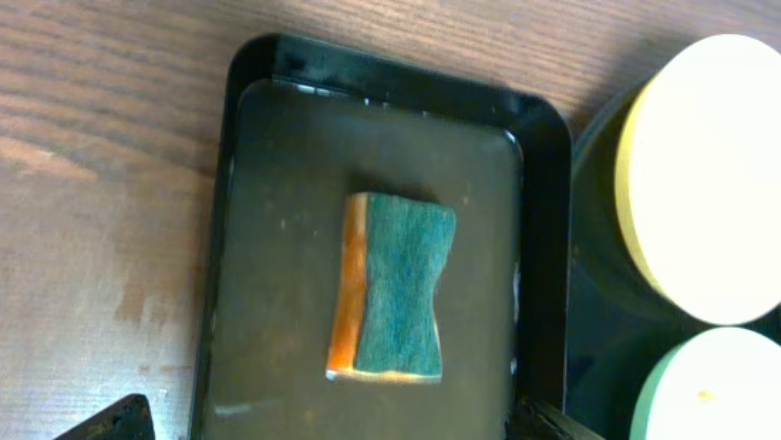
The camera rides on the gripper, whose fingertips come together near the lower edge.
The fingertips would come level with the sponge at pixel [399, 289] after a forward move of 12.6 centimetres.
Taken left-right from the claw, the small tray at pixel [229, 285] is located 5.1 centimetres left.
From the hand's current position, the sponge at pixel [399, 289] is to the right.
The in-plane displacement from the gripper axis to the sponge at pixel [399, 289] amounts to 3.3 centimetres right and 4.2 centimetres down.
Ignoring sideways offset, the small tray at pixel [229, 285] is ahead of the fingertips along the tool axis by 13.0 centimetres.
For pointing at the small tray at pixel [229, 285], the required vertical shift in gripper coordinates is down.
